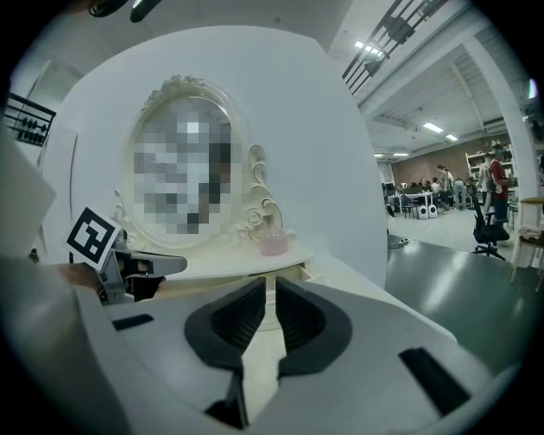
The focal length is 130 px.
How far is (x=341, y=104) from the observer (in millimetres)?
444

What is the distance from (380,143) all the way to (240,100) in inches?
189.97

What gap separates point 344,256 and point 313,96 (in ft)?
2.27

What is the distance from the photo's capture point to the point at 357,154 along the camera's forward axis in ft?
1.52

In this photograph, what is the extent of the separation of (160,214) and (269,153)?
445mm

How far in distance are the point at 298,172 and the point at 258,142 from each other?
0.555 ft

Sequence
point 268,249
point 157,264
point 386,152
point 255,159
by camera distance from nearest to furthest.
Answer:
point 157,264 → point 268,249 → point 255,159 → point 386,152

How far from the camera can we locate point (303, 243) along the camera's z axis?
44.6 cm

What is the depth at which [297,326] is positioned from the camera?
0.07 meters

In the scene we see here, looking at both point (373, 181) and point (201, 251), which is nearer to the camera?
point (201, 251)

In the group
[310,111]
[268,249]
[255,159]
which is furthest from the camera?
[310,111]

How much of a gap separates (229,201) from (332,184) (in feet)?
1.22

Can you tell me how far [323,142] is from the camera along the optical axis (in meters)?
0.44

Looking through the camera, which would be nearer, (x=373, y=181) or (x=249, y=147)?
(x=249, y=147)

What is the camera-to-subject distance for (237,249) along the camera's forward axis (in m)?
0.40

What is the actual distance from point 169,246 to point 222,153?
14.21 inches

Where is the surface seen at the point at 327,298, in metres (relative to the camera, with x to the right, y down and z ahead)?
(0.034, 0.050, 0.070)

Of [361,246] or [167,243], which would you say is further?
[361,246]

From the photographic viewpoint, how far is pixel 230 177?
39.6cm

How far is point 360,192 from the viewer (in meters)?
0.47

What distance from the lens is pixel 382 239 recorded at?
502 millimetres

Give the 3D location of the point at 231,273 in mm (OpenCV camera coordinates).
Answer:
(-91, 127, 277)

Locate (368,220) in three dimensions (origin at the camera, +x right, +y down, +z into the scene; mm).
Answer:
(409, 14, 482)
